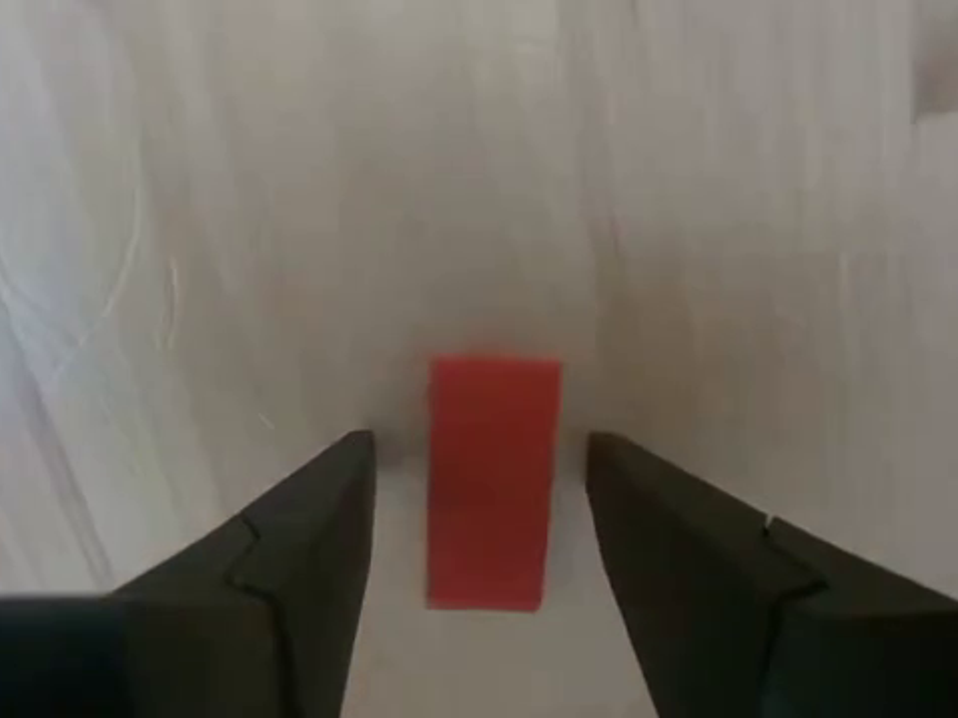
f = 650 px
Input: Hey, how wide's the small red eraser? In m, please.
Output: 0.021 m.
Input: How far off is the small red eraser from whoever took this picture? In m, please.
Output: 0.109 m.
